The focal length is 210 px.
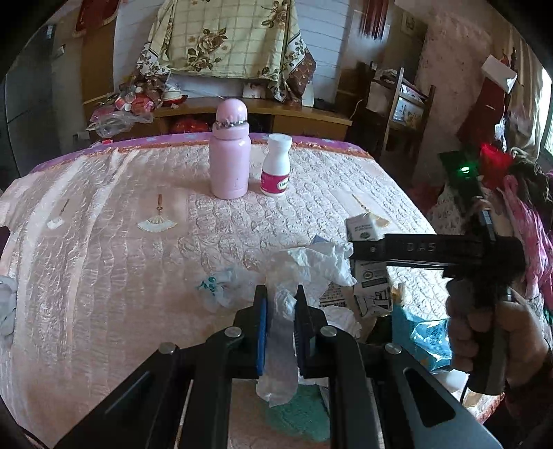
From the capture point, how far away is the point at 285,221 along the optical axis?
34.0 centimetres

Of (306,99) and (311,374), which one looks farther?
(306,99)

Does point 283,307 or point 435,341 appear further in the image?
point 435,341

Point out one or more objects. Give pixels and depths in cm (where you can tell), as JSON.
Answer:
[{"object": "pink flask", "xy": [229, 152], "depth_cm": 29.8}, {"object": "pink bedspread", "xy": [120, 259], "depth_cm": 24.1}, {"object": "blue plastic bag", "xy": [425, 334], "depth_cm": 16.4}, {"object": "clear crumpled wrapper", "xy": [221, 287]}, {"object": "crumpled white tissue", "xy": [310, 266]}]

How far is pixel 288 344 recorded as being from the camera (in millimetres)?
106

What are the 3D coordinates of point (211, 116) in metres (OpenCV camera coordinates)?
(-0.426, -0.791, 1.188)

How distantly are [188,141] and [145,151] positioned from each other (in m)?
0.131

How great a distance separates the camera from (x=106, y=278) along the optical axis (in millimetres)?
216

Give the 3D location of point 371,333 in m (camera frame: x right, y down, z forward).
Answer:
(0.110, 0.111, 0.211)

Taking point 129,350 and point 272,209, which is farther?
point 272,209

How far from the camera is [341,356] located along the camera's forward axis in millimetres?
62

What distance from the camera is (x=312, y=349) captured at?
7.1cm

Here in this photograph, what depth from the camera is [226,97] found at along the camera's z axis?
1.279 metres

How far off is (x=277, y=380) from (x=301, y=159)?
0.506m

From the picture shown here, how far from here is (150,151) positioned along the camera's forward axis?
1.568 ft

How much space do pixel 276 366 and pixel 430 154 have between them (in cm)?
178.2

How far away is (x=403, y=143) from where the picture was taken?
1252 mm

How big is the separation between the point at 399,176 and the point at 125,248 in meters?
1.619
